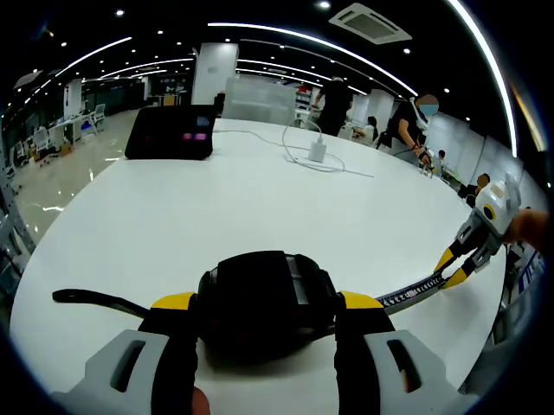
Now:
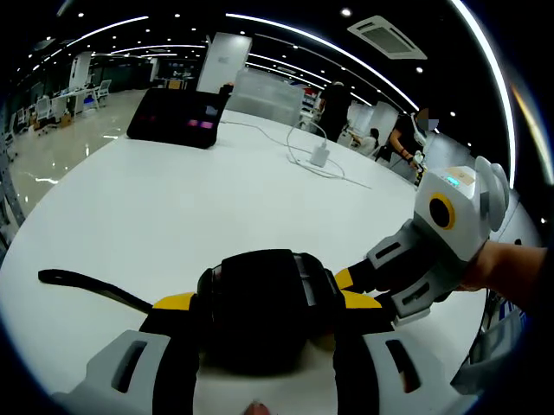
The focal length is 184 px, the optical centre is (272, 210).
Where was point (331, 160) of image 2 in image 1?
[331, 154]
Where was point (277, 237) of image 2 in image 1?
[278, 237]
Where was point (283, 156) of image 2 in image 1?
[280, 157]
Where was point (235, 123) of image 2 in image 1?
[228, 130]
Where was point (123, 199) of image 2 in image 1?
[127, 218]
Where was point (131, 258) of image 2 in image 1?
[138, 273]
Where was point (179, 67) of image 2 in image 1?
[171, 83]
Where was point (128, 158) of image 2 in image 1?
[129, 178]
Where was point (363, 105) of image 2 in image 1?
[359, 94]
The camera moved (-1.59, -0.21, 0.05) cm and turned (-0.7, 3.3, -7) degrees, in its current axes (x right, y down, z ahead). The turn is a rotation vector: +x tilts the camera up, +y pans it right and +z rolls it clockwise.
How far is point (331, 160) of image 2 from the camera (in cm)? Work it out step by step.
Match in image 1: (331, 154)
Lens distortion: small
Corrected for the turn = (331, 154) rotated by (0.7, -3.3, 7) degrees = (326, 159)
Disparity in x = 326 − 331 = -5 px, too small to triangulate
Estimated depth ≈ 65.4 cm
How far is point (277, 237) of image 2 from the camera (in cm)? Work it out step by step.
Match in image 1: (278, 237)
Lens distortion: small
Corrected for the turn = (278, 237) rotated by (0.7, -3.3, 7) degrees = (264, 235)
Disparity in x = 264 − 277 = -13 px
Pixels from centre = 264 − 272 = -8 px
Depth = (focal length × move right − pixels from centre × move ahead) / disparity = (184 × (-1.59) − (-8) × 0.05) / (-13) = (-292.56 − (-0.4)) / (-13) = -292.16 / (-13) = 22.5 cm
